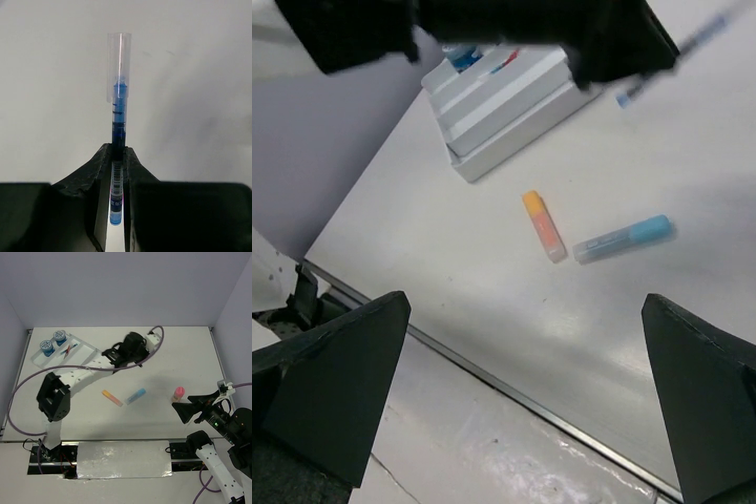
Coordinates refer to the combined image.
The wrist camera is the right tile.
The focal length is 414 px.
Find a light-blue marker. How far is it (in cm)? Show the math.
Pixel: (625, 238)
Edges: (573, 254), (673, 224)
Apparent size = sqrt((673 - 573)^2 + (254 - 224)^2) = 104 px
Real size ≈ 12.3 cm
Distance = focal length * real size / apparent size = 414 * 12.3 / 104 = 49.0 cm
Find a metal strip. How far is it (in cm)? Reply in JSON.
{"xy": [526, 402], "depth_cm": 45.6}
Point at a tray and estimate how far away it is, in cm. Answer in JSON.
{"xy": [509, 100], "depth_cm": 68.2}
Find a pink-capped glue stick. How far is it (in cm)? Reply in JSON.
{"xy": [545, 227], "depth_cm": 55.0}
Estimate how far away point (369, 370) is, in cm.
11.9
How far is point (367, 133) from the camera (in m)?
0.890
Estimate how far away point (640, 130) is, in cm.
56.7
